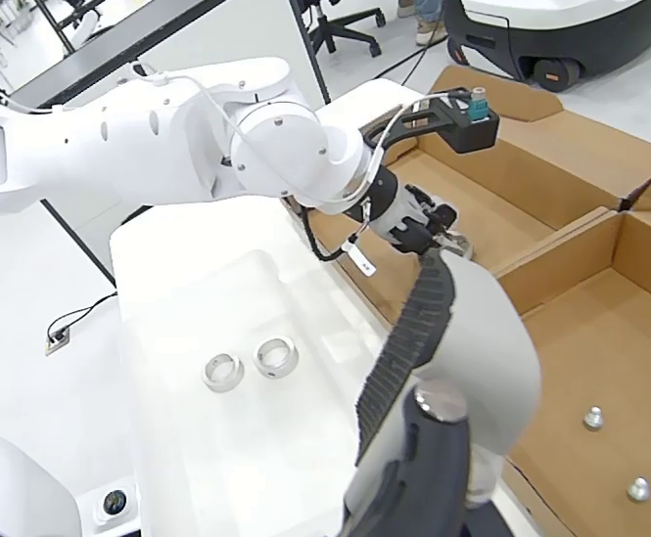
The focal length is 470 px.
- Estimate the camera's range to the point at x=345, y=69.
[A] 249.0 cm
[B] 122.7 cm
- [A]
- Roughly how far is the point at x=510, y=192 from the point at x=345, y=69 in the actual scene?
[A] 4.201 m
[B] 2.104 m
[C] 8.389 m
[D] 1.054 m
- [B]
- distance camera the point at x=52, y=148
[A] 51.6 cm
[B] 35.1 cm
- [B]
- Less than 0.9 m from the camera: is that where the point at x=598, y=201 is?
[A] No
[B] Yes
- [B]
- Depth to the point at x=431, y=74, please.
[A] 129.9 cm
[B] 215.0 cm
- [B]
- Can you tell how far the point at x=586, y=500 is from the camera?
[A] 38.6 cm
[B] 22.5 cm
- [A]
